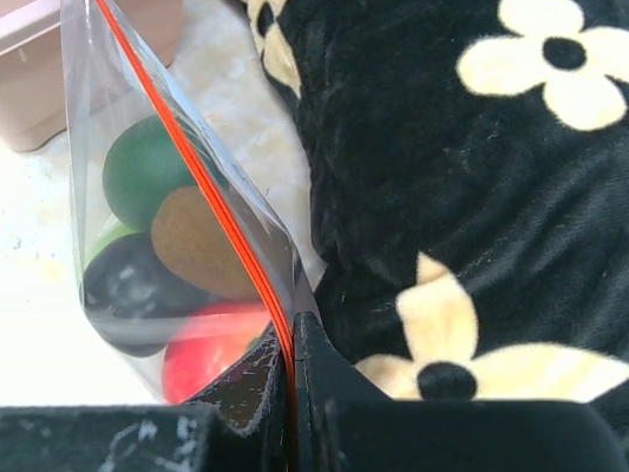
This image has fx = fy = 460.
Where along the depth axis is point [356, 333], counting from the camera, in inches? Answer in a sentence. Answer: The depth of point [356, 333] is 11.8 inches.
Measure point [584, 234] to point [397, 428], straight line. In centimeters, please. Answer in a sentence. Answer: The distance from point [584, 234] to point [397, 428] is 25.0 centimeters.
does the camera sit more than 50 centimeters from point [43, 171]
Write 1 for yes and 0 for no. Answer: 0
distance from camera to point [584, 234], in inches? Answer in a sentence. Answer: Measured from the camera, point [584, 234] is 9.5 inches away.
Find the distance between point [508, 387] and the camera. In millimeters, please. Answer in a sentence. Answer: From where the picture was taken, point [508, 387] is about 244 millimeters away.
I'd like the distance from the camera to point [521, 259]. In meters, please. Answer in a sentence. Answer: Seen from the camera, point [521, 259] lies at a depth of 0.246 meters.
